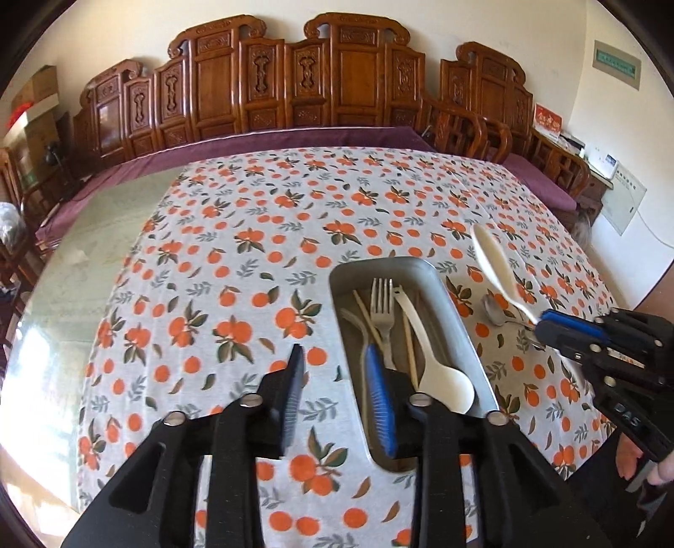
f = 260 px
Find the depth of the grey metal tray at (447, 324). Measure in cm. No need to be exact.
It's roughly 26 centimeters from the lens.

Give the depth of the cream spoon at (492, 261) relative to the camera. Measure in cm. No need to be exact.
15 centimeters, roughly.

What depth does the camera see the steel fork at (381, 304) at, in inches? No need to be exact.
11 inches, roughly.

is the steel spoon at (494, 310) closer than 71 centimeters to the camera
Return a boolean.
True

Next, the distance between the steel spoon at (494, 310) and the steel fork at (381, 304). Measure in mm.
Around 160 millimeters, point to point.

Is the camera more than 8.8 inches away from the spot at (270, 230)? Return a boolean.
True

